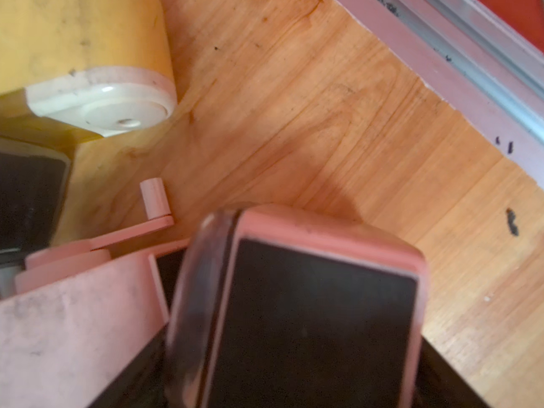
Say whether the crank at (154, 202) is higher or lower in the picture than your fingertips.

higher

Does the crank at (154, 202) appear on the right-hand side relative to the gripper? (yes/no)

no

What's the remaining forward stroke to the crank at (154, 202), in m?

0.068 m

